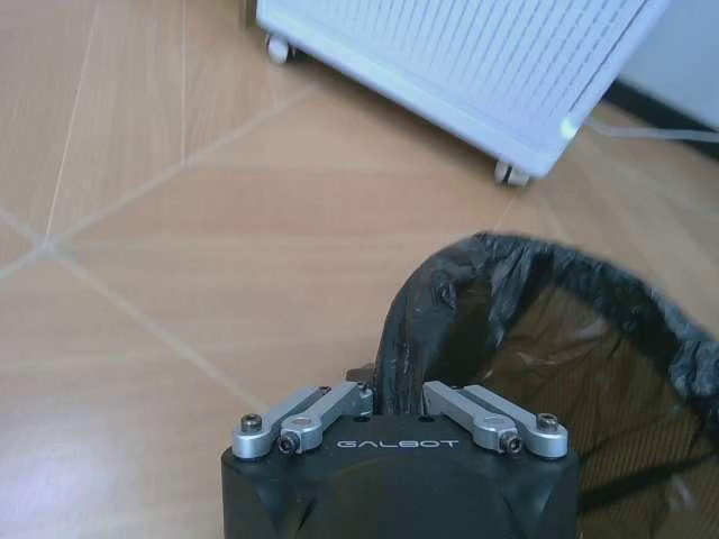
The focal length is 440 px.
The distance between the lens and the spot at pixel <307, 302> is 50.3 cm.
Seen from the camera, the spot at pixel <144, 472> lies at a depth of 35.5 cm.
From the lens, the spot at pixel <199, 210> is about 53.9 cm away.
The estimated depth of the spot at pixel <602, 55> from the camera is 55.0 cm.
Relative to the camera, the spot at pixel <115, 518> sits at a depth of 32.6 cm.
